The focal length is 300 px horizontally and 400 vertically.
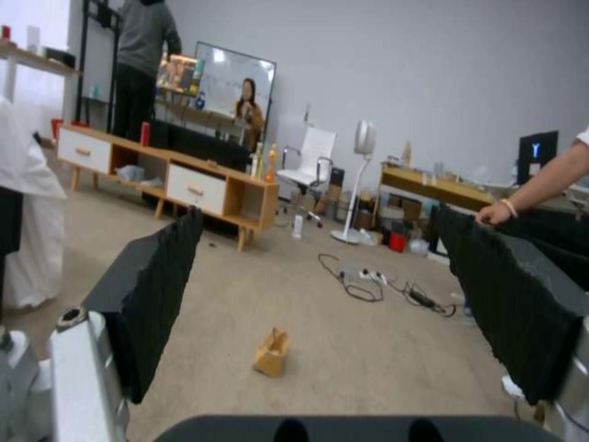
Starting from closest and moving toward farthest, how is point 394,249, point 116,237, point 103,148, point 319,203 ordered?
point 116,237 < point 103,148 < point 394,249 < point 319,203

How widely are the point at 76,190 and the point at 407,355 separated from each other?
246.2 centimetres

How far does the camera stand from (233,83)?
4721 millimetres

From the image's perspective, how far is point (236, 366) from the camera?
99.2cm

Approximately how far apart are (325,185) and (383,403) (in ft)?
11.188

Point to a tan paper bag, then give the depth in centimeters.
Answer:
[273,352], 107.4 centimeters

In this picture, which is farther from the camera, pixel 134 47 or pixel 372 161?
pixel 372 161

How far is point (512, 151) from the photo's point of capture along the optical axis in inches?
164.81

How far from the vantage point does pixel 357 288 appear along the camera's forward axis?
2.015 meters

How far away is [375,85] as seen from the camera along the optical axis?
4545 mm

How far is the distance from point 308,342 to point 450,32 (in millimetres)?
4474

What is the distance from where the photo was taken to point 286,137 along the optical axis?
4861 mm

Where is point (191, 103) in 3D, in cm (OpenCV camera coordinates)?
(-118.2, -96.5, 330.5)

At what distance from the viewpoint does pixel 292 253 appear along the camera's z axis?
2.341 m

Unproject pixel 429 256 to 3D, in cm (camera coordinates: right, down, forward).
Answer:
(161.6, 35.0, 364.4)

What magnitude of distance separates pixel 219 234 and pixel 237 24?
359.7 cm

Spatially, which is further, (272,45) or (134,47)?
(272,45)

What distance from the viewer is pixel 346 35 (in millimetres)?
4592
